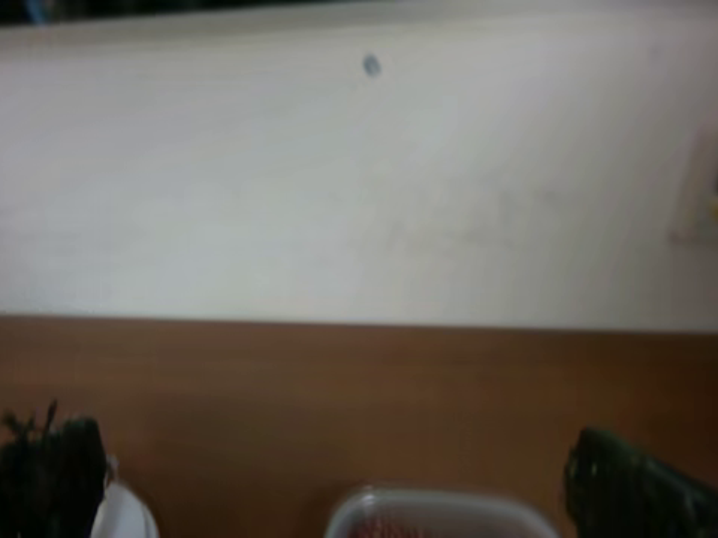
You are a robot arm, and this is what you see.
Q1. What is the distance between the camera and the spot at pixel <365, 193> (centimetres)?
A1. 59.3 cm.

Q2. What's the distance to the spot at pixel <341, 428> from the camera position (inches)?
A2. 20.4 in.

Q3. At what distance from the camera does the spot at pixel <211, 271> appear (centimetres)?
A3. 66.2 cm.

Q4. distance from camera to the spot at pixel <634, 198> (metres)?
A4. 0.570 m.

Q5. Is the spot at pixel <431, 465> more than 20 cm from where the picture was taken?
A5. Yep.

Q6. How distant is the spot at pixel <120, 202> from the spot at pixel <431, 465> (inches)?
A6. 19.6 in.

